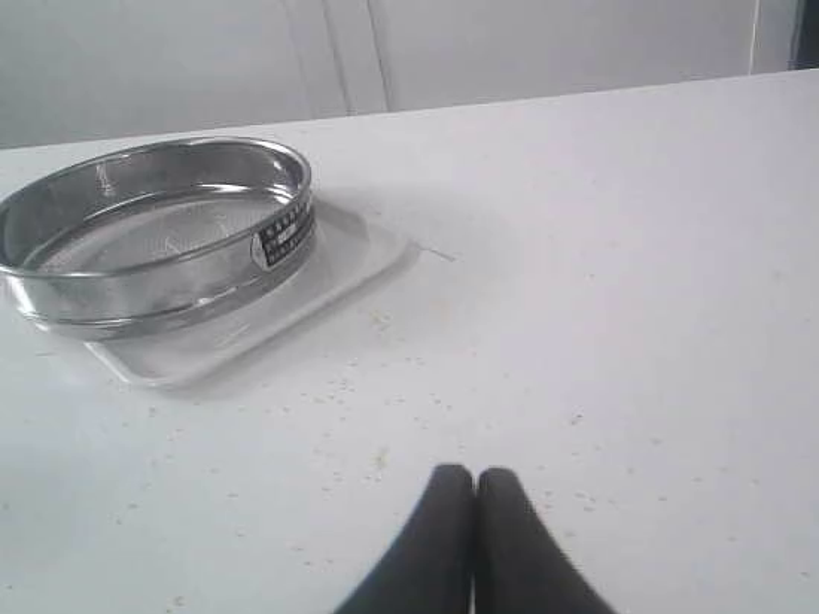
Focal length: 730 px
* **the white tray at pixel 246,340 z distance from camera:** 43.0 centimetres
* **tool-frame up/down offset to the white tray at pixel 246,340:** 8.4 centimetres down
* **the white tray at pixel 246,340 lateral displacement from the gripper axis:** 13.0 centimetres left
